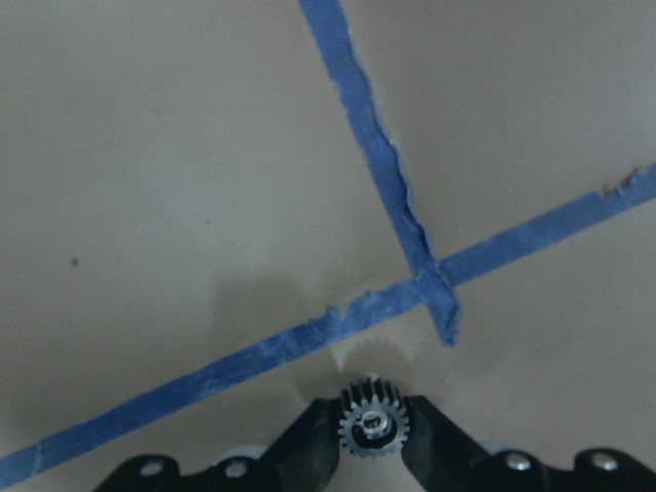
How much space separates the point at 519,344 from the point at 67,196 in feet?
0.467

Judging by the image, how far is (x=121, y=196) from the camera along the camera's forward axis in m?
0.134

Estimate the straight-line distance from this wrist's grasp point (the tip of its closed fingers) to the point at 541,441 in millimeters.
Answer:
59

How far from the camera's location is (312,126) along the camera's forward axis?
0.132 meters

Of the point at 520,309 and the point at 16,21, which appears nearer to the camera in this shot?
the point at 16,21

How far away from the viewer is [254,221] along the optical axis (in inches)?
5.41

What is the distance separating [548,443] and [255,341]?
105 mm

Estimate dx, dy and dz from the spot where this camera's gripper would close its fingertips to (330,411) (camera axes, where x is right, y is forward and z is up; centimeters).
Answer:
(-1.2, -2.3, 1.0)

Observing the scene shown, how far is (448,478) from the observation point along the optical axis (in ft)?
0.345

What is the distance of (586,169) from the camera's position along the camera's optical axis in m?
0.138

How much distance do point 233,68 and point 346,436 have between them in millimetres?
105

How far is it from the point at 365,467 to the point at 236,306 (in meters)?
0.060

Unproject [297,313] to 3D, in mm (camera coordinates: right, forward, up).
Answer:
(-10, 145, -20)

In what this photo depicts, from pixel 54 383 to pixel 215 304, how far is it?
5.7 cm

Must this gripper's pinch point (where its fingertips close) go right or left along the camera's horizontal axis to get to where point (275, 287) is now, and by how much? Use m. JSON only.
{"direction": "left", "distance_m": 0.029}

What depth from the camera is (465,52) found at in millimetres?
129

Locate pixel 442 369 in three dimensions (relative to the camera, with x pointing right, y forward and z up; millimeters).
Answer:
(36, 152, -39)

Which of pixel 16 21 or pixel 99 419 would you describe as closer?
pixel 16 21

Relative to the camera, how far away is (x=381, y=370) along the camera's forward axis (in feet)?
0.496

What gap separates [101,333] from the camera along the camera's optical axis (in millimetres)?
144

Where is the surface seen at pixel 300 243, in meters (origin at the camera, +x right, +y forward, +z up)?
(-0.009, 0.140, 0.001)

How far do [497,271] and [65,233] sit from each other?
0.128m

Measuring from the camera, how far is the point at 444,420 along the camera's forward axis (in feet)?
0.414

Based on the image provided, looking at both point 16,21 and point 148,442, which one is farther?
point 148,442
